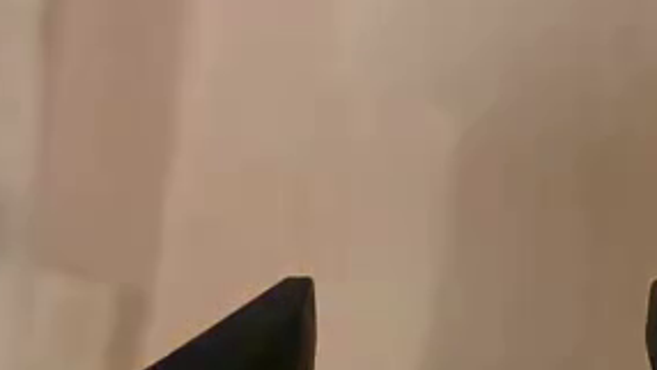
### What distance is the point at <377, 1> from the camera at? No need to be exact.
The point at <377, 1> sits about 0.23 metres away.

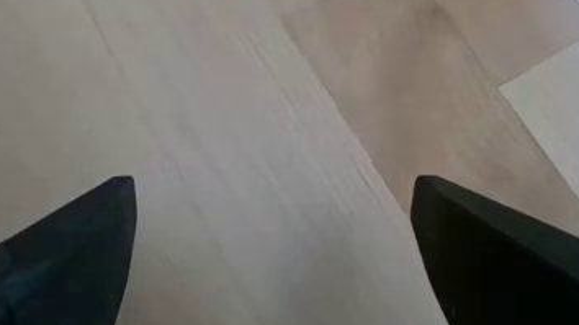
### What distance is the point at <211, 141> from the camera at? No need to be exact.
The point at <211, 141> sits about 0.13 metres away.

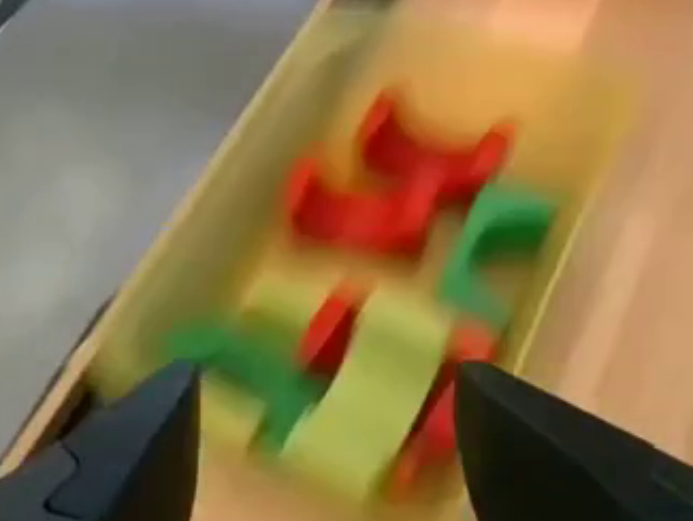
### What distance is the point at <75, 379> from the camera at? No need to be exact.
The point at <75, 379> sits about 0.26 metres away.

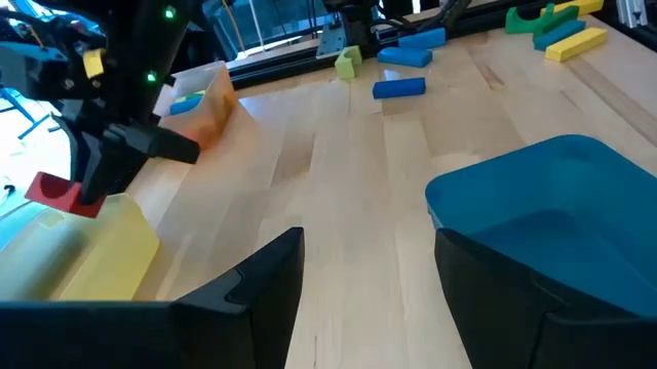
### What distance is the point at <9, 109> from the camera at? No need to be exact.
The point at <9, 109> sits about 3.12 metres away.

